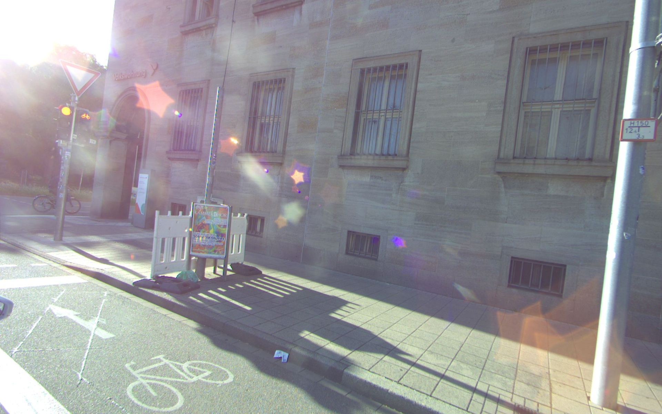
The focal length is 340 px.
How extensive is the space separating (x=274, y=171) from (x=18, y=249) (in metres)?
5.75

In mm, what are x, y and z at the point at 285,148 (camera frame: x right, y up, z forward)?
(-1220, 1708, 8867)

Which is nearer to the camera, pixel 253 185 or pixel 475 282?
pixel 475 282

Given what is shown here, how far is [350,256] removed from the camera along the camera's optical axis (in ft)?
25.2

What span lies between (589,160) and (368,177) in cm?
394

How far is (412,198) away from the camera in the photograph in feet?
23.1

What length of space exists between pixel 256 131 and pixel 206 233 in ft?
14.8

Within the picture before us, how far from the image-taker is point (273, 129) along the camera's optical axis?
9144 mm

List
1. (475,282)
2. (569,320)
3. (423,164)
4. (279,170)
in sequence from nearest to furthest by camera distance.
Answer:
(569,320) < (475,282) < (423,164) < (279,170)

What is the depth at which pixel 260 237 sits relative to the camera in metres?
9.37

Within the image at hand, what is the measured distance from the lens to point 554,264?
231 inches

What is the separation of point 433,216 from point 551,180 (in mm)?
2078

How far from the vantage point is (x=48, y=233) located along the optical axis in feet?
31.0

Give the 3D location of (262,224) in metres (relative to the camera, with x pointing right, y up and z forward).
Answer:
(-1.92, -0.20, 9.26)

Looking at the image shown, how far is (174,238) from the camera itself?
553 cm

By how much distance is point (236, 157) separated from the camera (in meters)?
9.78

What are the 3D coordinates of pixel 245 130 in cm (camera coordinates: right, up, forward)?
(-245, 234, 962)

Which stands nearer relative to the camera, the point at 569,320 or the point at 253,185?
the point at 569,320

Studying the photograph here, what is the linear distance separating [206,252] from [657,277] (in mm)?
7000

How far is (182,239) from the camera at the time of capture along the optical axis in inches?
223

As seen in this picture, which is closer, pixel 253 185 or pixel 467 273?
pixel 467 273

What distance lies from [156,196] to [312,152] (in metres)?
6.56

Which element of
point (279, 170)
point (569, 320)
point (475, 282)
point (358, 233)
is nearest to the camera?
point (569, 320)
